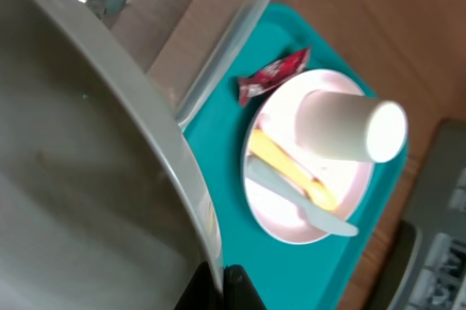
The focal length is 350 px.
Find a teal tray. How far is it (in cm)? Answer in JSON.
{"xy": [299, 273], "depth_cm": 41.3}
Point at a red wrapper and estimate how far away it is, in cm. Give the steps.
Position in the image: (256, 84)
Edge pixels: (240, 92), (309, 55)
Apparent size = √((309 - 240)² + (92 - 55)²) = 78 px
Physical size ≈ 7.8 cm
Distance from the camera = focal length × physical size / apparent size = 350 × 7.8 / 78 = 35.0 cm
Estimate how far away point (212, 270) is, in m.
0.080
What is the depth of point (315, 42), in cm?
34.9
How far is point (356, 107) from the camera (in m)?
0.315
